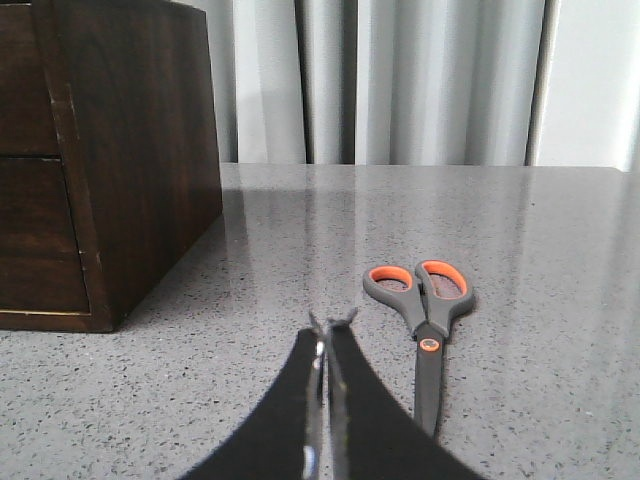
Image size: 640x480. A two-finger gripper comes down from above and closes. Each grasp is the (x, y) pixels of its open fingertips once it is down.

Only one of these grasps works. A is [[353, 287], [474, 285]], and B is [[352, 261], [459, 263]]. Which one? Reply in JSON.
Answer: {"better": "A", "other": "misses"}

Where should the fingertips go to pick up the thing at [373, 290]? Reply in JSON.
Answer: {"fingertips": [[389, 331], [480, 324]]}

